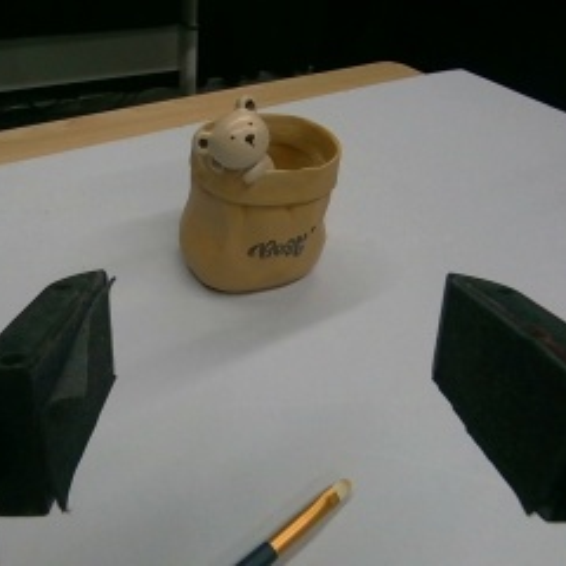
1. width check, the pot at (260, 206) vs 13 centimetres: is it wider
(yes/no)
no
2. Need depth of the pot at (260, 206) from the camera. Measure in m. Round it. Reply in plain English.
The pot at (260, 206) lies at roughly 0.25 metres from the camera.
